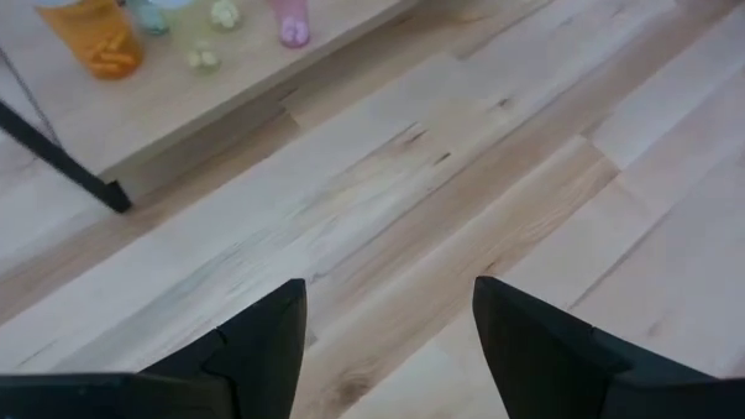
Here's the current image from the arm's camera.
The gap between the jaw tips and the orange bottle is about 250 mm.
